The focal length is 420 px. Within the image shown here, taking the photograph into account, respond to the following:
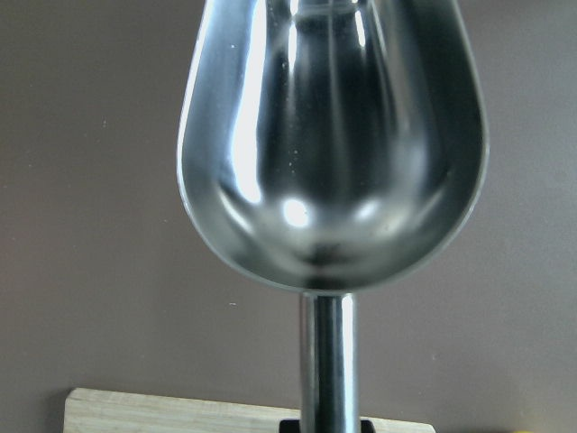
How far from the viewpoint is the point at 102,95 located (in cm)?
33.5

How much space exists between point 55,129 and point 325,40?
28.1cm

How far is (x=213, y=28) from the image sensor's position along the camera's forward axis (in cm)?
13.5

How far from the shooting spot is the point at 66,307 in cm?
35.7

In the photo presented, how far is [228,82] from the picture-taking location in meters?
0.137

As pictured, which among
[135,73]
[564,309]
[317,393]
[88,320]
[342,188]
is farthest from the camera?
[564,309]

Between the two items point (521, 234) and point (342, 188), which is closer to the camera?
point (342, 188)

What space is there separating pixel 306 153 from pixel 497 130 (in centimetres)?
28.4

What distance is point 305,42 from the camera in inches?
5.54

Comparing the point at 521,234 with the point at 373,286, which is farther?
the point at 521,234

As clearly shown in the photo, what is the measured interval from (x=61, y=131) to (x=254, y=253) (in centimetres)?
28.5

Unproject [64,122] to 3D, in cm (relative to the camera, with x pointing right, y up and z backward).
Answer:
(-18.2, 7.5, -33.6)

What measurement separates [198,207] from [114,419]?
1.019 feet

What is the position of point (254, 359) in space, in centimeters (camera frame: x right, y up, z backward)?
(-3.1, -12.9, -37.2)

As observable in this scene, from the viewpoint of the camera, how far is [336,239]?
12.6 centimetres

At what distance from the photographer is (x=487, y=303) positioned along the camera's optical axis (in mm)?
377

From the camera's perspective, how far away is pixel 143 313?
0.361m

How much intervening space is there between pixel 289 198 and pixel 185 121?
0.041 m

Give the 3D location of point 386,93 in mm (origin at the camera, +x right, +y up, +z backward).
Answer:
(32, 41, -140)

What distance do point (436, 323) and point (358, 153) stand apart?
0.290m

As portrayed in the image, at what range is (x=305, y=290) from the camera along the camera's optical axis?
0.114 meters

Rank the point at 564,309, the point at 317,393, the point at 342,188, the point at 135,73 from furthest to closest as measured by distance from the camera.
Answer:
1. the point at 564,309
2. the point at 135,73
3. the point at 342,188
4. the point at 317,393

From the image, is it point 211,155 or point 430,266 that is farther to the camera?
point 430,266
